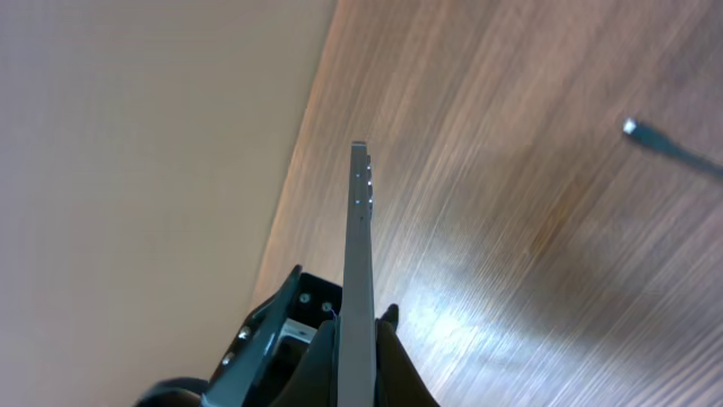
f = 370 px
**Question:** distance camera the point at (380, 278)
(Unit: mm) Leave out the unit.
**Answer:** 497

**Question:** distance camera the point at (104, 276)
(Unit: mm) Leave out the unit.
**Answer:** 501

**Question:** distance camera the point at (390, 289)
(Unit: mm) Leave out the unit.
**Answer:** 486

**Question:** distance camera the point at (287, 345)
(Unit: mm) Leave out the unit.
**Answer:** 171

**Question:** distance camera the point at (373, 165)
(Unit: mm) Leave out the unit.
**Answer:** 491

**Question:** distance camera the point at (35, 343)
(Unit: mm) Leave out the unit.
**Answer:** 486

